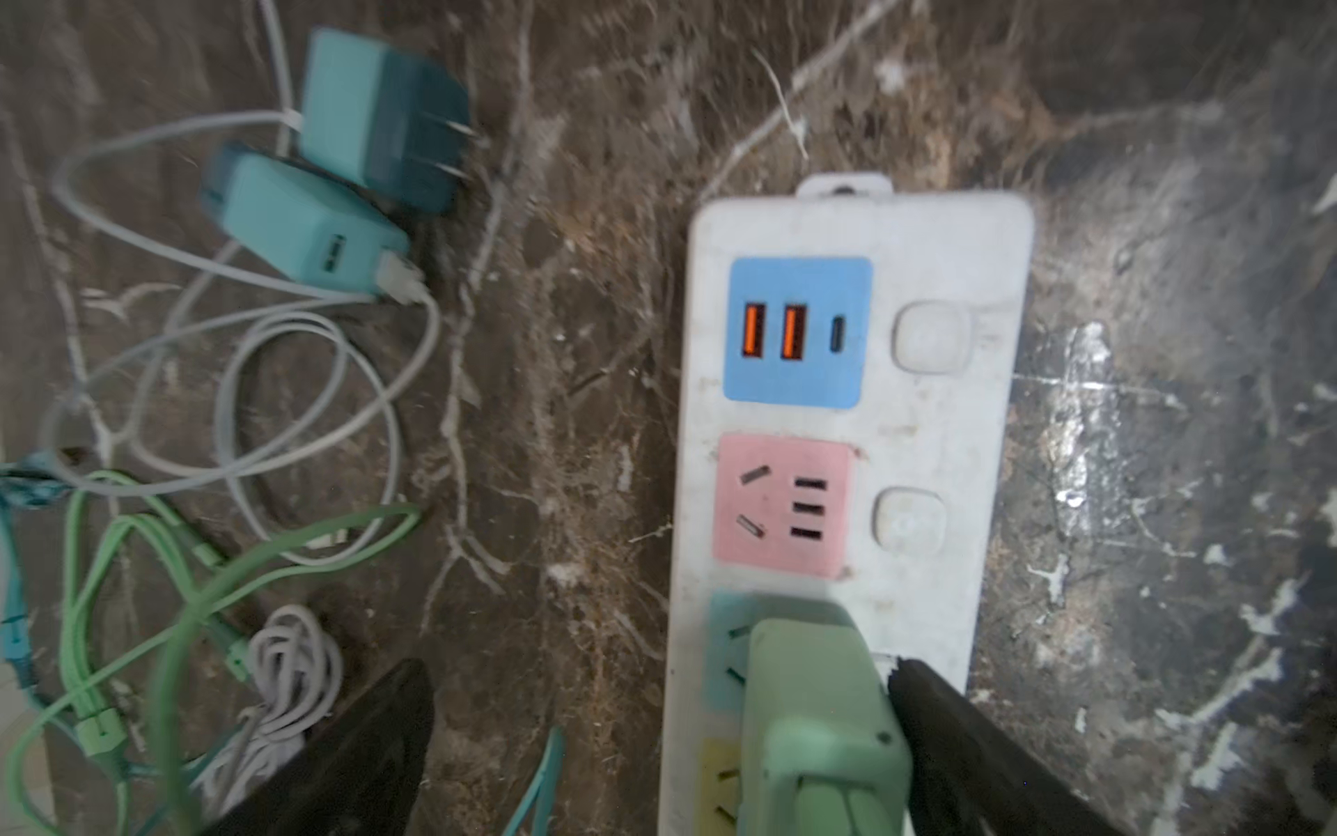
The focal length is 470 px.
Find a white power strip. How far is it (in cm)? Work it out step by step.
Pixel: (941, 434)
Edges: (675, 499), (992, 517)
Apparent span = √((992 - 675)² + (517 - 499)²) = 318 px
Real span ≈ 7.7 cm
Depth = focal length · real span / apparent span = 470 · 7.7 / 318 = 11.4 cm
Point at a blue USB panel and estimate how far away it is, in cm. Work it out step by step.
Pixel: (796, 329)
Edges: (728, 325), (867, 334)
Apparent span = √((867 - 728)² + (334 - 325)²) = 139 px
Real span ≈ 3.4 cm
Depth = focal length · real span / apparent span = 470 · 3.4 / 139 = 11.5 cm
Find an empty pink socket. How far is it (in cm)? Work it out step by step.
Pixel: (782, 507)
Edges: (774, 570), (789, 436)
Apparent span = √((789 - 774)² + (570 - 436)²) = 135 px
Real span ≈ 3.4 cm
Depth = focal length · real span / apparent span = 470 · 3.4 / 135 = 11.8 cm
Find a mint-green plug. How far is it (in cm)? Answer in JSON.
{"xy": [817, 695], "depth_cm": 8.6}
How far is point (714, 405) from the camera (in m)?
0.125
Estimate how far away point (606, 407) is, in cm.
16.5
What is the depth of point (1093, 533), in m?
0.130
